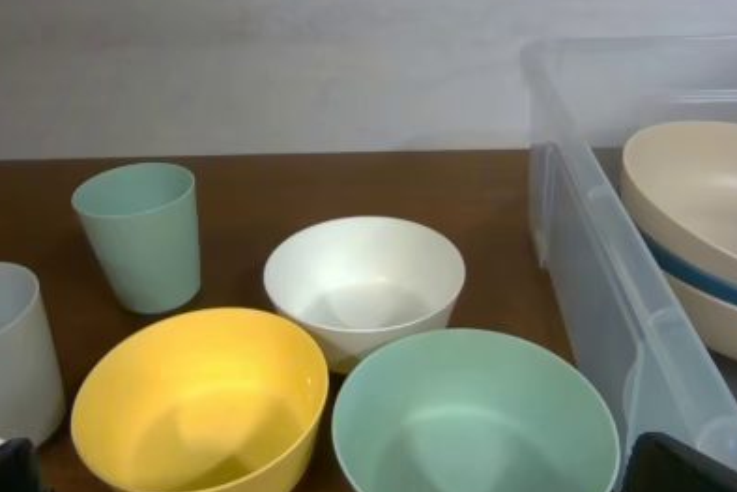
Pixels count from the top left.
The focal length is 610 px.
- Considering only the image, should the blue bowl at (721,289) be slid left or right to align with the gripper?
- Left
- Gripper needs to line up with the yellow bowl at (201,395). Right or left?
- Left
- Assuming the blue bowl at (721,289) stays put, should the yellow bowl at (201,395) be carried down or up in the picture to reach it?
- Up
